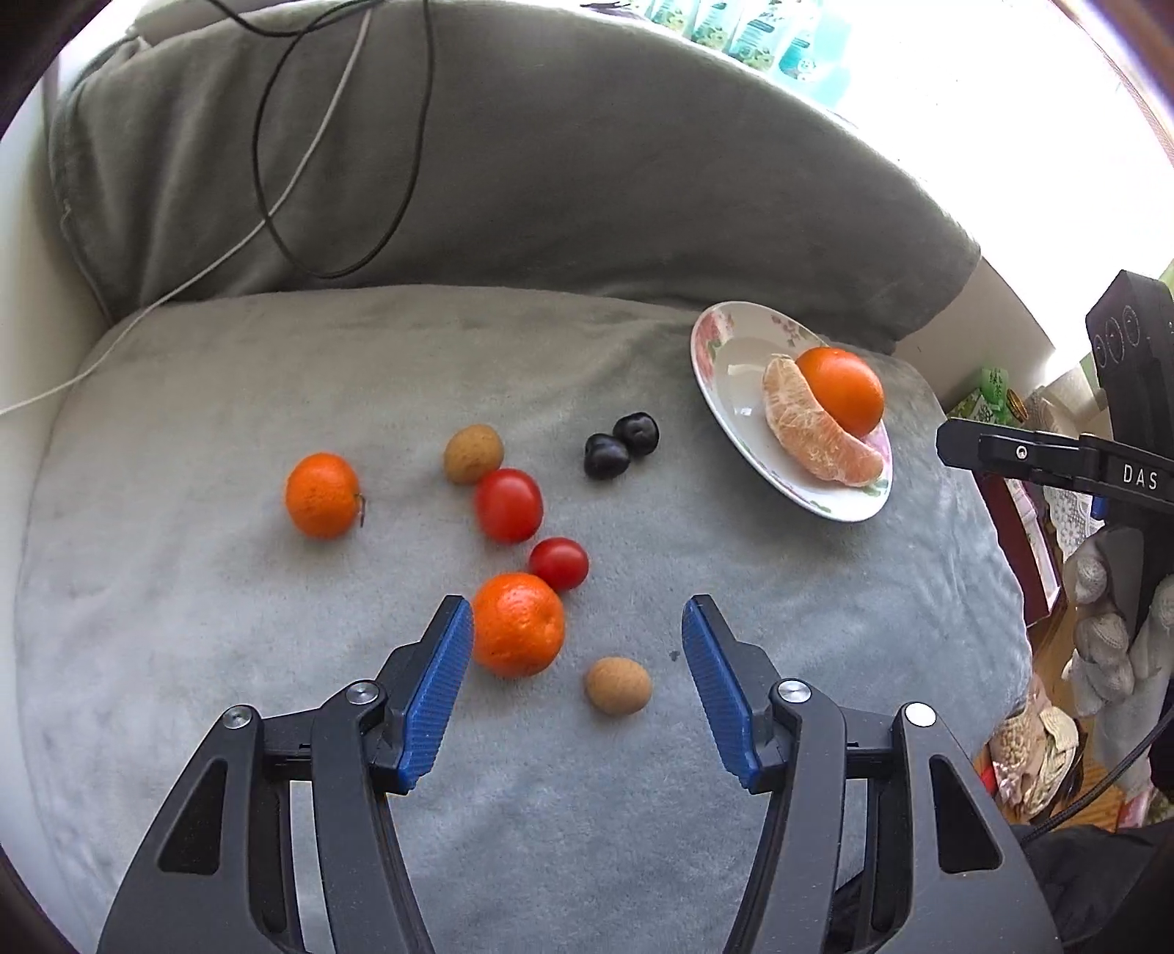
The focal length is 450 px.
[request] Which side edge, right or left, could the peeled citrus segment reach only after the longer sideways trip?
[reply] left
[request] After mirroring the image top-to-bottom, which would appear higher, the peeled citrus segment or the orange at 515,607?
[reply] the orange
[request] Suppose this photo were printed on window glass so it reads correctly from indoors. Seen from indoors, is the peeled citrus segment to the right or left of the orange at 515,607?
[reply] right
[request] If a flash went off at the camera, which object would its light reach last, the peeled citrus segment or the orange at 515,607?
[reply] the peeled citrus segment
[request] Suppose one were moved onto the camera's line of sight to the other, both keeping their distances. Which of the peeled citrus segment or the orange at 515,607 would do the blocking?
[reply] the orange
